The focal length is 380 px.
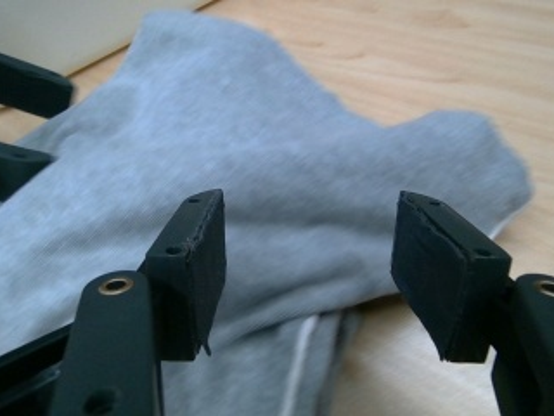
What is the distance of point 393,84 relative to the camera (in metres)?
0.23

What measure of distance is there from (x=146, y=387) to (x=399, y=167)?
0.10 m

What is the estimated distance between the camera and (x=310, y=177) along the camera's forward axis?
12.6 centimetres

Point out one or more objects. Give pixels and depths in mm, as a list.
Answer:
- cloth (277,200): 125 mm

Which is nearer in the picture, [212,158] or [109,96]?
[212,158]

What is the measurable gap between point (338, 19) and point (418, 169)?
209 millimetres

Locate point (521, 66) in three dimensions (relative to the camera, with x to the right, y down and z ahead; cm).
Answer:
(14.6, -8.4, 22.2)

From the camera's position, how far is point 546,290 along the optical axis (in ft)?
0.21

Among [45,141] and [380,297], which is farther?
[45,141]

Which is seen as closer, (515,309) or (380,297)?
(515,309)

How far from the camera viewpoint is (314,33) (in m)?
0.28

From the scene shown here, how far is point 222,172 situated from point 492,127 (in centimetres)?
10.3

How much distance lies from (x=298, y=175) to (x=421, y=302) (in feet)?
0.19

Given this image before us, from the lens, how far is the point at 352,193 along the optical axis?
0.12m

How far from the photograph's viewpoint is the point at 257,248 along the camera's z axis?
4.33 inches

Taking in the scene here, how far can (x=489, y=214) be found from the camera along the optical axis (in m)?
0.13

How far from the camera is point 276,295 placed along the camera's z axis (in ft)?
0.37

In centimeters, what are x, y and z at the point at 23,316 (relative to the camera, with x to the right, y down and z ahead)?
(-7.0, 3.0, 10.4)
